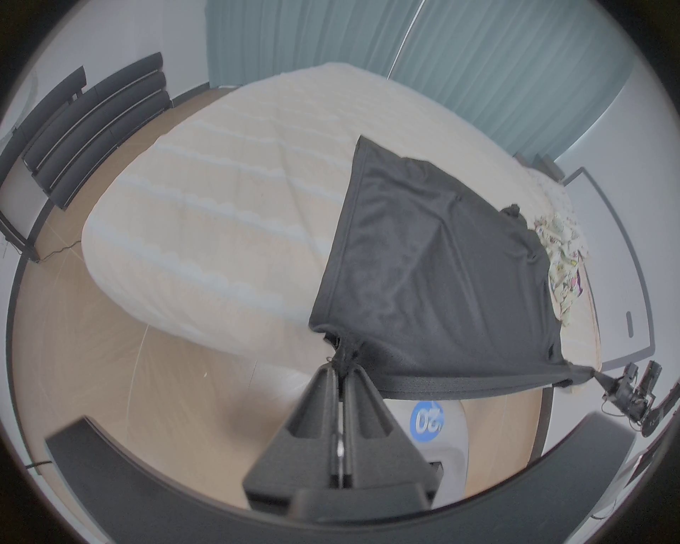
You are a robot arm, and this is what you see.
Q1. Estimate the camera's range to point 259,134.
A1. The depth of point 259,134 is 25.2 centimetres.

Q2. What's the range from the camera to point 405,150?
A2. Relative to the camera, point 405,150 sits at a depth of 33.9 centimetres.

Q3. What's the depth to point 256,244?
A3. The distance from the camera to point 256,244 is 17.6 centimetres.

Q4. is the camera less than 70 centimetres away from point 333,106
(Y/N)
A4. Y

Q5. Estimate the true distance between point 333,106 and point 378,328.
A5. Going straight from point 333,106 to point 378,328 covers 51.1 centimetres.

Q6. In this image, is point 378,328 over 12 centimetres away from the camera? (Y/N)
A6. Y

